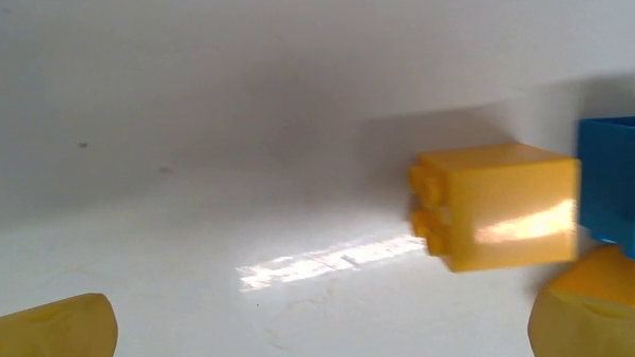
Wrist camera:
Taking error as where the robot ended minus where it should be, in image x increasing rightward: if it should be at the yellow lego at pixel 498,203 but ended at the blue lego at pixel 613,145, is the error positive or negative? positive
Going from the top of the image toward the bottom, which do you get to later: the yellow lego at pixel 498,203 or the blue lego at pixel 613,145? the yellow lego
Which way would a fan aimed from the yellow lego at pixel 498,203 at the blue lego at pixel 613,145 push the air, left or right as seen by the camera? right
